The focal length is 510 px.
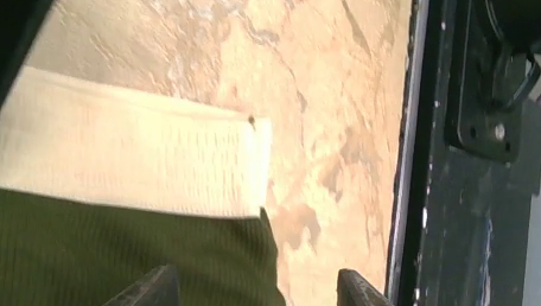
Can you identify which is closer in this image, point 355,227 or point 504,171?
point 355,227

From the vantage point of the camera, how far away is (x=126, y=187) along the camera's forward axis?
0.174m

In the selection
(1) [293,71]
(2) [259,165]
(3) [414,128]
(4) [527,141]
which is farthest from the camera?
(4) [527,141]

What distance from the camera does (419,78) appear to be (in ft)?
0.974

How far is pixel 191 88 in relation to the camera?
0.683 ft

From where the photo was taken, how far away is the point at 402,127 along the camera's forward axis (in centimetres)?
28.6

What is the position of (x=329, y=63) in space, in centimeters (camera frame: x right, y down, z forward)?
(2.9, -4.3, 25.5)

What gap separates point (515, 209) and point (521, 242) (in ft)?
0.081

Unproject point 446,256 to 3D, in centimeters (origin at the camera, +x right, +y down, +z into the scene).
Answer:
(10.5, 6.1, 29.7)

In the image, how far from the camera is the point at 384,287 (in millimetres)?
271

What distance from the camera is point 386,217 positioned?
27.4 centimetres

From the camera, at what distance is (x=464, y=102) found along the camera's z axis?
301 millimetres

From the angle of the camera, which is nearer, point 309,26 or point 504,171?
point 309,26

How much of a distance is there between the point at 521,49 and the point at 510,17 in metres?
0.024

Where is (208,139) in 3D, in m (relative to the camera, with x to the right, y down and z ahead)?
(-0.023, -0.005, 0.193)

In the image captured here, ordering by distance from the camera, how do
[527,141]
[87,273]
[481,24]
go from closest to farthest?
1. [87,273]
2. [481,24]
3. [527,141]

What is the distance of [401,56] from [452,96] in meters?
0.042

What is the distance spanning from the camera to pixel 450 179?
0.303m

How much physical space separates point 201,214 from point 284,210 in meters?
0.055

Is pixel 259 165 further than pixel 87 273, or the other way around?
pixel 259 165

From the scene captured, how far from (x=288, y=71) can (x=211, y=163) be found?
0.069 meters

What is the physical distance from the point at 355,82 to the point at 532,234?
189 millimetres

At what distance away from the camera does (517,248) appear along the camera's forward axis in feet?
1.114
